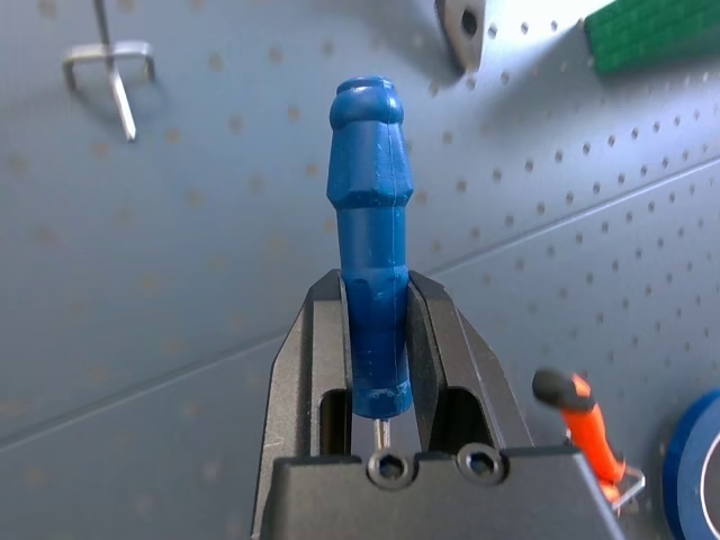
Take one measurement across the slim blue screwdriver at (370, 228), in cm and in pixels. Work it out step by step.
True span ≈ 9.3 cm
Opposite edges: (370, 77), (370, 417)
Span in pixels = 417 - 77 = 340 px
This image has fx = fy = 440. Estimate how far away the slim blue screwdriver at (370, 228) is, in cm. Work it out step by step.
Depth = focal length × true span / span in pixels = 440 × 9.3 / 340 = 12.0 cm
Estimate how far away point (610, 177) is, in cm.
28.7
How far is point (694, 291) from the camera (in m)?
0.310
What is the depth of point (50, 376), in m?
0.183
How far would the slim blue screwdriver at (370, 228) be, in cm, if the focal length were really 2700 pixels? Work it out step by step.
Depth = focal length × true span / span in pixels = 2700 × 9.3 / 340 = 73.9 cm
